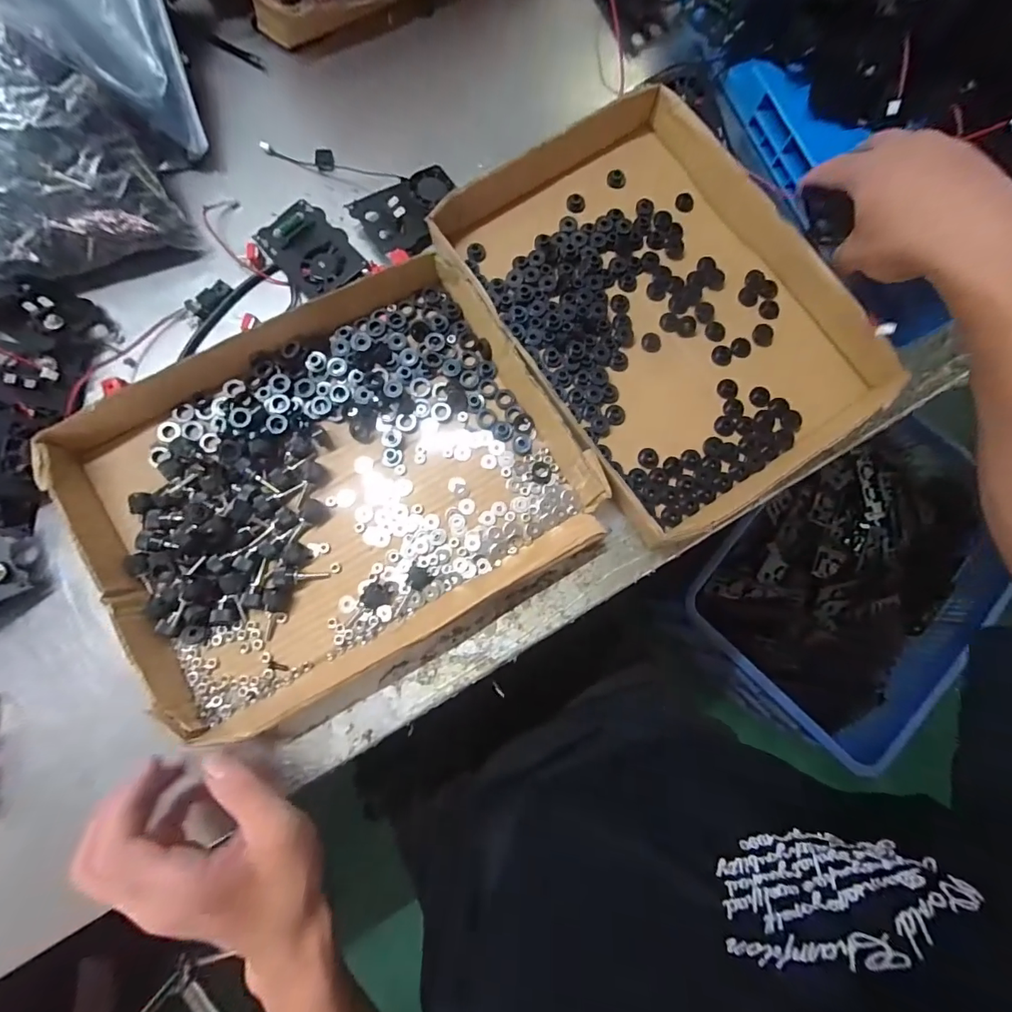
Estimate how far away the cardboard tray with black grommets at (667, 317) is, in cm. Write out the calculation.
Edges: (549, 139), (791, 477)
Real size ≈ 32.7 cm
Apparent size = √((791 − 549)² + (477 − 139)²) = 416 px
Focal length ≈ 460 px
Depth = focal length × real size ÷ apparent size = 460 × 32.7 ÷ 416 = 36.2 cm
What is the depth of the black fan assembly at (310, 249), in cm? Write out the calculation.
Edges: (281, 213), (339, 288)
Real size ≈ 7.7 cm
Apparent size = √((339 − 281)² + (288 − 213)²) = 95 px
Depth = focal length × real size ÷ apparent size = 460 × 7.7 ÷ 95 = 37.3 cm
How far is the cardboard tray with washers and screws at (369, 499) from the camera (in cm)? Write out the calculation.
Edges: (108, 615), (544, 390)
Real size ≈ 34.8 cm
Apparent size = √((544 − 108)² + (615 − 390)²) = 491 px
Depth = focal length × real size ÷ apparent size = 460 × 34.8 ÷ 491 = 32.6 cm
